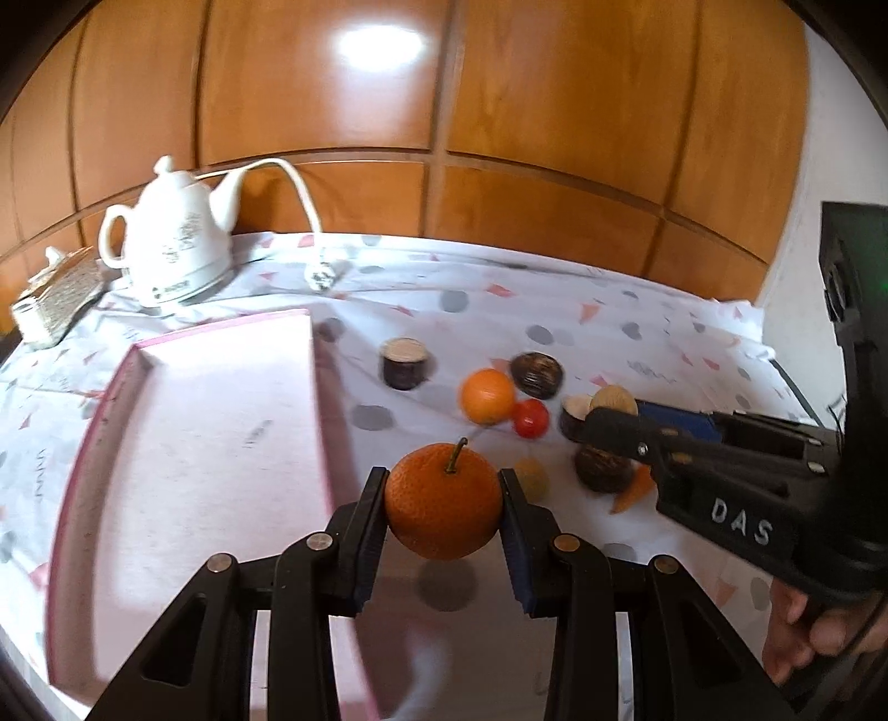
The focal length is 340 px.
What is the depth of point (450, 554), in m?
0.095
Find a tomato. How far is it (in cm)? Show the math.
Pixel: (531, 414)
Opposite edges: (530, 399), (530, 438)
Size in the image = 438 - 399 = 39 px
Real size ≈ 2.8 cm
Distance = focal length · real size / size in the image = 340 · 2.8 / 39 = 24.4 cm
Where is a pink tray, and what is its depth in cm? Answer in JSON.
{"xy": [201, 454], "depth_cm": 18.3}
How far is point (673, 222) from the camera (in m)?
0.438
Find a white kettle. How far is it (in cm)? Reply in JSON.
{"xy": [177, 241], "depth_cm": 27.7}
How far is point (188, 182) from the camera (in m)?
0.270
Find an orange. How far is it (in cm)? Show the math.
Pixel: (442, 491)
Opposite edges: (387, 513), (500, 489)
Size in the image = √((500 - 387)² + (513 - 489)²) = 116 px
Real size ≈ 3.5 cm
Distance = focal length · real size / size in the image = 340 · 3.5 / 116 = 10.3 cm
